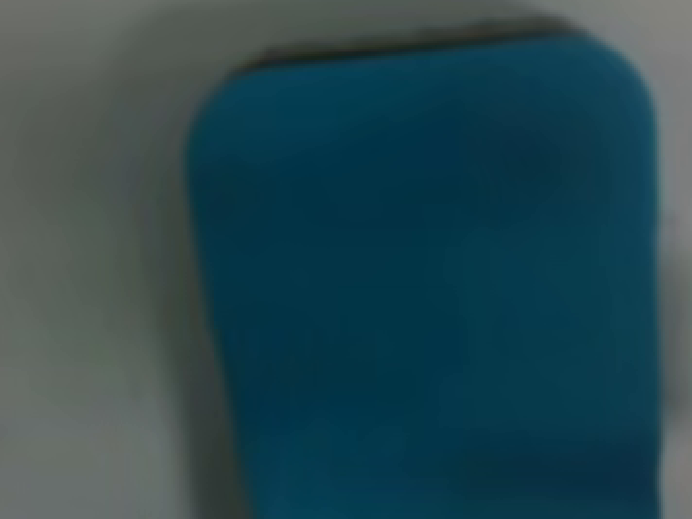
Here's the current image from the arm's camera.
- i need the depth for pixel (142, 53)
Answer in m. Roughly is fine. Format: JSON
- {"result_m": 0.13}
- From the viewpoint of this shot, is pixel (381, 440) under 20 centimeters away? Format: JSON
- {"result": true}
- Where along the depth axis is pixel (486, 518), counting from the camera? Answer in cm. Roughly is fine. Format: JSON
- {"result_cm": 14}
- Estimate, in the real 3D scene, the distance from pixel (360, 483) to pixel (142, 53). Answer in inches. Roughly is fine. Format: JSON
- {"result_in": 2}
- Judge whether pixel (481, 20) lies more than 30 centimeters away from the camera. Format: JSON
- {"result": false}
